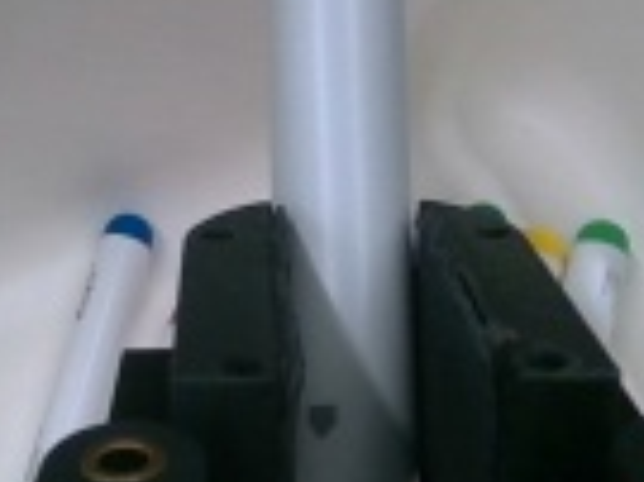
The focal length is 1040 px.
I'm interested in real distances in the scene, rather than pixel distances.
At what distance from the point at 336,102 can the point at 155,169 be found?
194 millimetres

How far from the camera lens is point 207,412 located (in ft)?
0.24

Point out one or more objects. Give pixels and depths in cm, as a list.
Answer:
- marker [341, 50]: 10.1 cm

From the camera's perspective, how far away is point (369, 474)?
9.2 cm

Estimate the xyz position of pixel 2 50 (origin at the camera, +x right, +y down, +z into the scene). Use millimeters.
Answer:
(-72, -43, 229)

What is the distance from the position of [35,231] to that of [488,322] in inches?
8.86

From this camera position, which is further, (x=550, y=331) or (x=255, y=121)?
(x=255, y=121)

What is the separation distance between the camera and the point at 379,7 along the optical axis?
0.341 feet

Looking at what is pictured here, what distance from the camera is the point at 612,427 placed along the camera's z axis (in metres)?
0.07

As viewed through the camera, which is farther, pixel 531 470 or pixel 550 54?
pixel 550 54

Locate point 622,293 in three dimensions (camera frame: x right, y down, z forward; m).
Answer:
(0.081, 0.014, 0.288)

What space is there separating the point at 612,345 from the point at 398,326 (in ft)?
0.66

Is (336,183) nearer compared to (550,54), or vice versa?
(336,183)

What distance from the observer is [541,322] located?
7.9cm

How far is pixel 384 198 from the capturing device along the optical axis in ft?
0.32

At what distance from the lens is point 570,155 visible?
303 millimetres

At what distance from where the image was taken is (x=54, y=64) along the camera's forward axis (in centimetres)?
24.0

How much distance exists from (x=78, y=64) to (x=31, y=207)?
51 mm
